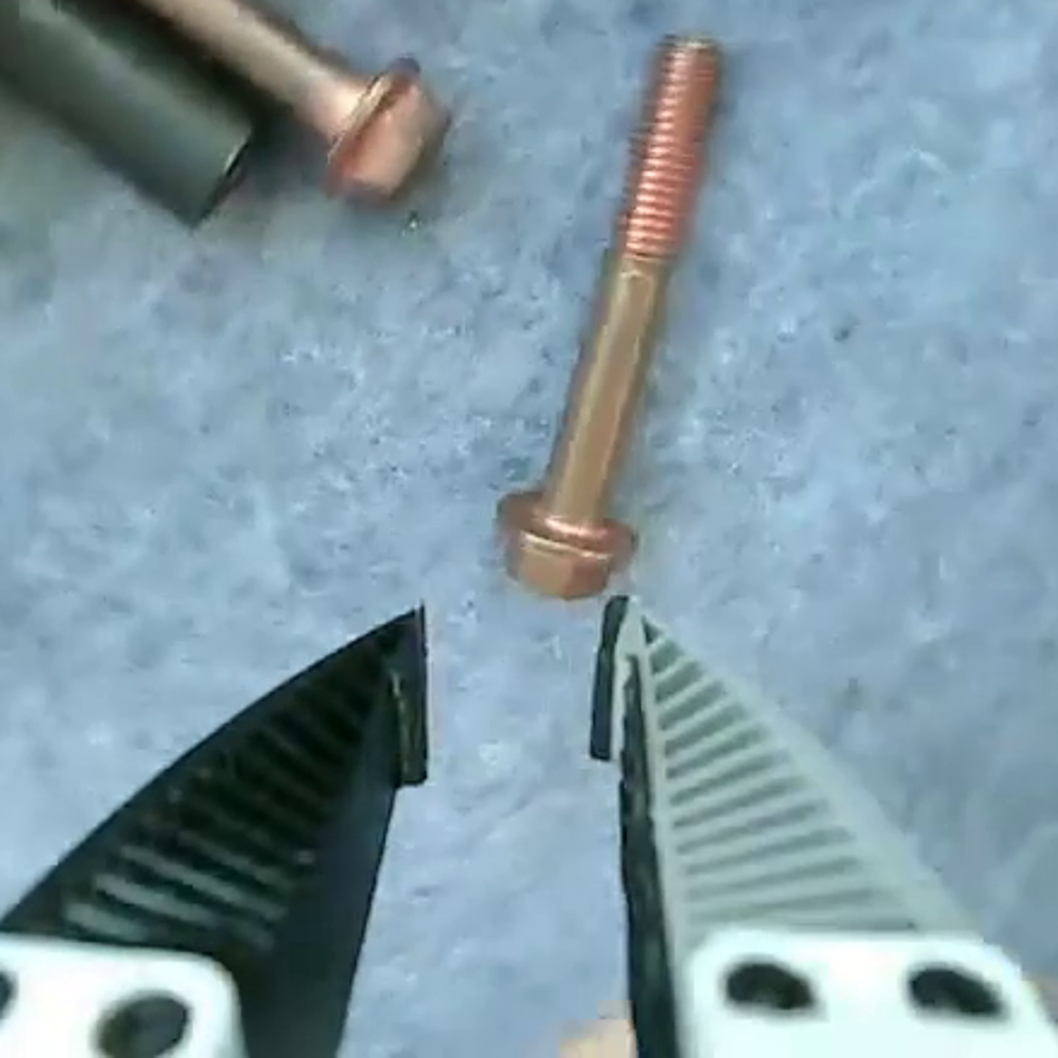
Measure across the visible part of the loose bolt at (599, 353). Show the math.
Actual size ≈ 7.4 cm
Endpoints: (551, 594), (661, 43)
Size in pixels = sqrt((661 - 551)^2 + (594 - 43)^2) = 562 px
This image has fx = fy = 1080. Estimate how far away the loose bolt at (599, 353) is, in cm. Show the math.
Depth = focal length * actual size / size in pixels = 1080 * 7.4 / 562 = 14.2 cm
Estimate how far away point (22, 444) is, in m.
0.160
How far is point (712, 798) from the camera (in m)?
0.094
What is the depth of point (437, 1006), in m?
0.194
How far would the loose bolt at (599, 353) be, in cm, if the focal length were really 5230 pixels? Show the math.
Depth = focal length * actual size / size in pixels = 5230 * 7.4 / 562 = 68.9 cm
